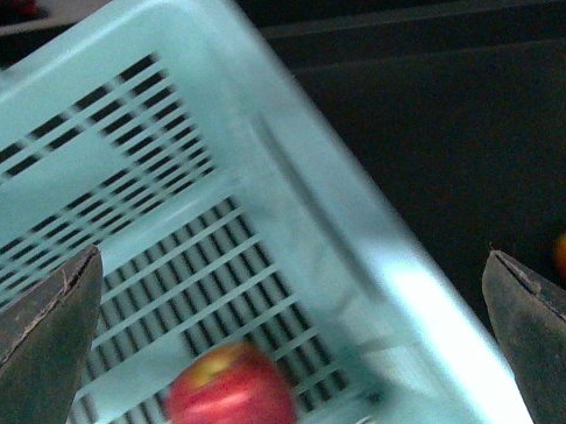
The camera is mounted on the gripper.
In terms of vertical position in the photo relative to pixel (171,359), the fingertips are further up.
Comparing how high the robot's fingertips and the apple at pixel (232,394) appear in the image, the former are higher.
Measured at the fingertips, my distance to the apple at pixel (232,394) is 0.224 m.
